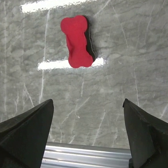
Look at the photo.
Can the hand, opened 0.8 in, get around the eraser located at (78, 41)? no
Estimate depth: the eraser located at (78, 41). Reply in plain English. In this image, the depth of the eraser located at (78, 41) is roughly 22 cm.
